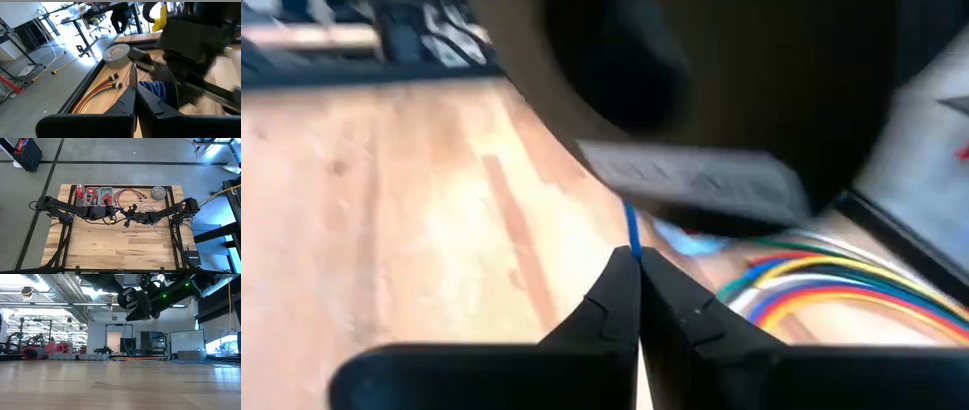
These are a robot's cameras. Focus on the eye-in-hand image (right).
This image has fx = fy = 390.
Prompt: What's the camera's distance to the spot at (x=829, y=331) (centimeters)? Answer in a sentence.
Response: The camera is separated from the spot at (x=829, y=331) by 27.5 cm.

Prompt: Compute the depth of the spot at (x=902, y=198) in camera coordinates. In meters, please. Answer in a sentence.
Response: From the viewpoint of this photo, the spot at (x=902, y=198) is 1.807 m away.

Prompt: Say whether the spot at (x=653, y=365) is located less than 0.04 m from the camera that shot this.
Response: no

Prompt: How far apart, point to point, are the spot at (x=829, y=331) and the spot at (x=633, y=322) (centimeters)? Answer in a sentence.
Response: The real-world distance between the spot at (x=829, y=331) and the spot at (x=633, y=322) is approximately 27.0 cm.

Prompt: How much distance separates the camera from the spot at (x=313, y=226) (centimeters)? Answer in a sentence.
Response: Measured from the camera, the spot at (x=313, y=226) is 27.9 cm away.

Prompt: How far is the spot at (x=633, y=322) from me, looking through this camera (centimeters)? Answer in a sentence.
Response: From where the picture was taken, the spot at (x=633, y=322) is about 6.5 cm away.

